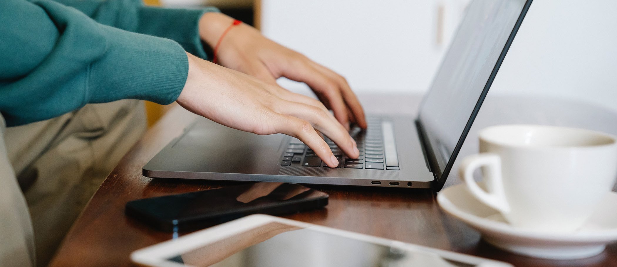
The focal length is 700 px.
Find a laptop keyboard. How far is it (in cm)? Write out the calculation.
Pixel: (367, 147)
Edges: (281, 159), (395, 144)
Size in the image = √((395 − 281)² + (159 − 144)²) = 115 px
Real size ≈ 9.6 cm
Depth = focal length × real size ÷ size in the image = 700 × 9.6 ÷ 115 = 58.4 cm
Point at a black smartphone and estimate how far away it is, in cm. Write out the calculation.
Pixel: (224, 204)
Edges: (128, 215), (326, 195)
Size in the image = √((326 − 128)² + (215 − 195)²) = 199 px
Real size ≈ 12.4 cm
Depth = focal length × real size ÷ size in the image = 700 × 12.4 ÷ 199 = 43.6 cm
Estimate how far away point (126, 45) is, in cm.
50.5
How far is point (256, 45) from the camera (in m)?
0.769
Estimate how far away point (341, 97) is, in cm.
74.3
